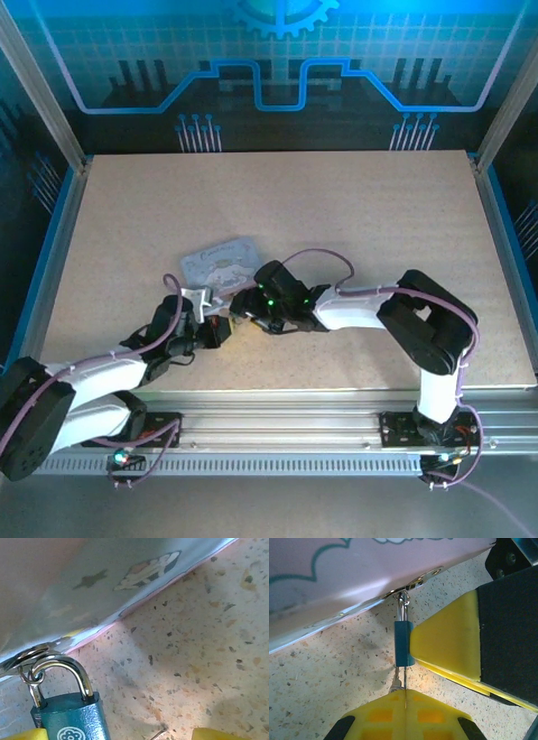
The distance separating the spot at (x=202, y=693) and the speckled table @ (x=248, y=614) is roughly 3.3cm.
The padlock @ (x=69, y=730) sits 9.2cm from the camera.
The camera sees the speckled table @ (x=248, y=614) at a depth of 7.7cm.
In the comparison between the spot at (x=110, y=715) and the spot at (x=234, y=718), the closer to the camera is the spot at (x=234, y=718).
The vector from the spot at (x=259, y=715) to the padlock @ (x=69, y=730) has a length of 6.3cm.
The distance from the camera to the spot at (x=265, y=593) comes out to 7.2cm.
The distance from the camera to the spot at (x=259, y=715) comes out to 8.4cm.
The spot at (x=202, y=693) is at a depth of 9.5cm.
